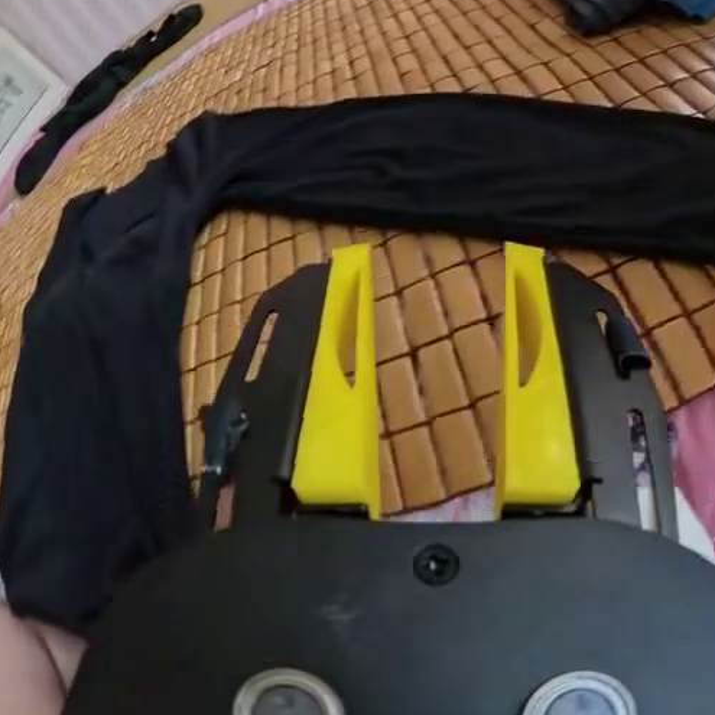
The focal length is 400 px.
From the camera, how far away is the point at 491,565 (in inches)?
1.99

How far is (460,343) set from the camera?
0.222 metres

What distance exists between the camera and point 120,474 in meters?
0.304

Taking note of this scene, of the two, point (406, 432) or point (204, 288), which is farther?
point (204, 288)

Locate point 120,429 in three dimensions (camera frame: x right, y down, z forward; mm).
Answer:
(-199, 69, 321)

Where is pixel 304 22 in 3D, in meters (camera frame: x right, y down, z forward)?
(-0.110, -0.503, 0.484)

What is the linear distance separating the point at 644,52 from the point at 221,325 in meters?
0.408

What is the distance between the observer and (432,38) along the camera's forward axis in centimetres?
32.4

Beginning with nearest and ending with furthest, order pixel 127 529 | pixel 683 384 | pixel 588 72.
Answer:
pixel 683 384 < pixel 588 72 < pixel 127 529

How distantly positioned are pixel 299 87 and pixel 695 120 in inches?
16.22

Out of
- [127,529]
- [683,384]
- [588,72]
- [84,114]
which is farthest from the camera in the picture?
[84,114]

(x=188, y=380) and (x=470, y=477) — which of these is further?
(x=188, y=380)

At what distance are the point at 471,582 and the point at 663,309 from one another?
0.630ft

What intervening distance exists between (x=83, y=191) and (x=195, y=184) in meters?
0.410

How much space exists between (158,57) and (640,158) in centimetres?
117.4

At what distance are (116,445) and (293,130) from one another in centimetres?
33.3

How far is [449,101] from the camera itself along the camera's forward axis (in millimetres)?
271

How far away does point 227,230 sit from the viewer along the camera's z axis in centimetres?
35.5

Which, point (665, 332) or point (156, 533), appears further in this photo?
point (156, 533)

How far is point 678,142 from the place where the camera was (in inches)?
6.82

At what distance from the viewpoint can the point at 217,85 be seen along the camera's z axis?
1.697 feet

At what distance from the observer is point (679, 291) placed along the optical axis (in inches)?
6.54

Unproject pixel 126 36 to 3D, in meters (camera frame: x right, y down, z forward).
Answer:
(-1.130, -1.295, 1.289)
